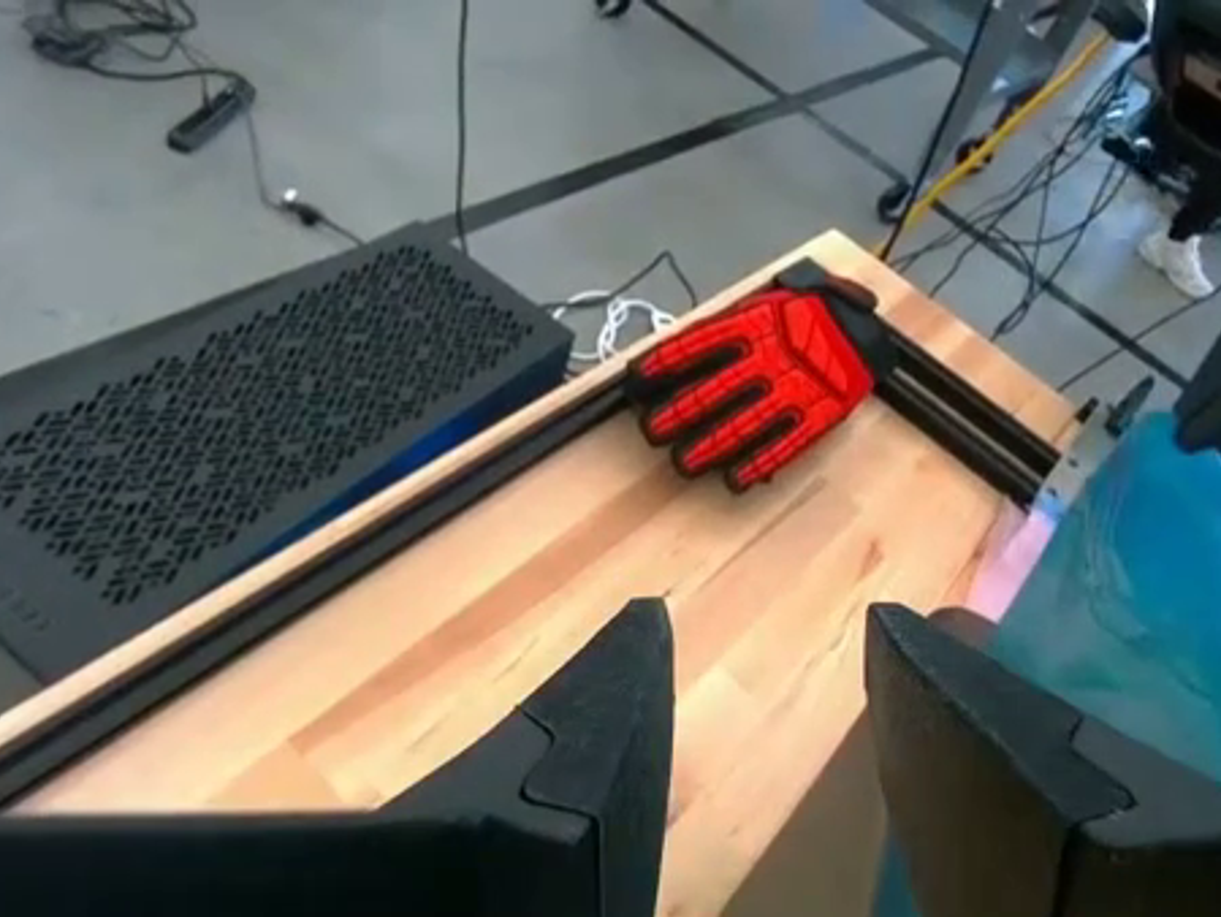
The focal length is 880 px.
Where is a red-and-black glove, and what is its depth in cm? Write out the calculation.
Pixel: (758, 378)
Edge pixels: (725, 312), (807, 444)
Apparent span = sqrt((807 - 725)^2 + (444 - 312)^2) = 155 px
Physical span ≈ 11.4 cm
Depth = focal length * physical span / apparent span = 880 * 11.4 / 155 = 64.7 cm
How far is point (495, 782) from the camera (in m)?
0.062
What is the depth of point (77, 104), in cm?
187.1
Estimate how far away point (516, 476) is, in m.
0.598
